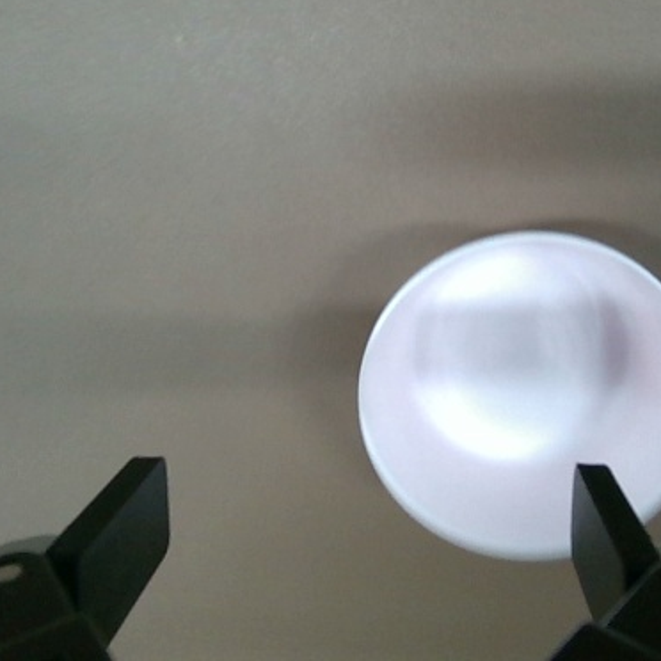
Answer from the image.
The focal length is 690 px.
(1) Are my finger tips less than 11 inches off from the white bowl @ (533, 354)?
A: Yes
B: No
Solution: A
